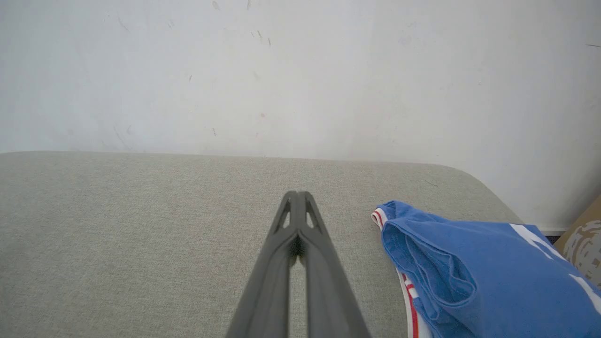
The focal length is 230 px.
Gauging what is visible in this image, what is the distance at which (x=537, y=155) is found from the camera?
542mm

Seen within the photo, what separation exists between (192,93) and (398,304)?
56.0cm

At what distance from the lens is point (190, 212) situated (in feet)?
0.98

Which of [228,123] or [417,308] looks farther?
[228,123]

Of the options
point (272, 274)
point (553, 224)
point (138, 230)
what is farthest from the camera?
point (553, 224)

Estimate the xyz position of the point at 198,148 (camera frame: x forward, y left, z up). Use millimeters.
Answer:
(604, 269, 100)

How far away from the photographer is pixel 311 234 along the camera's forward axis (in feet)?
0.26

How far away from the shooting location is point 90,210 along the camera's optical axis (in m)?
0.30

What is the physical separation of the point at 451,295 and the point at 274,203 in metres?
0.22

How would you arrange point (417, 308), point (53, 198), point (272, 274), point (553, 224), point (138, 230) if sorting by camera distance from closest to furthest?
1. point (272, 274)
2. point (417, 308)
3. point (138, 230)
4. point (53, 198)
5. point (553, 224)

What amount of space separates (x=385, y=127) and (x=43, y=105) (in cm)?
86.7

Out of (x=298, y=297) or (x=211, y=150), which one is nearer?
(x=298, y=297)

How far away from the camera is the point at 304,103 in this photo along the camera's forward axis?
0.52m

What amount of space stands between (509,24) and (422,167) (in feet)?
0.99

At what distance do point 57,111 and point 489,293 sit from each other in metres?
0.92

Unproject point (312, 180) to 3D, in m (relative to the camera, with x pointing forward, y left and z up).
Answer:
(0.379, -0.019, 0.010)

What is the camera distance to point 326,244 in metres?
0.07

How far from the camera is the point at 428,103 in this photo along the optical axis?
49.8 centimetres

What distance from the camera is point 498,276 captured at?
198 mm

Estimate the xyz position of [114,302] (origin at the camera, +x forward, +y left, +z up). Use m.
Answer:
(0.202, 0.168, -0.104)

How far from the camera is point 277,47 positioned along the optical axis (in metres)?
0.46

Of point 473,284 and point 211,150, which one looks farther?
point 211,150

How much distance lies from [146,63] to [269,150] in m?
0.33
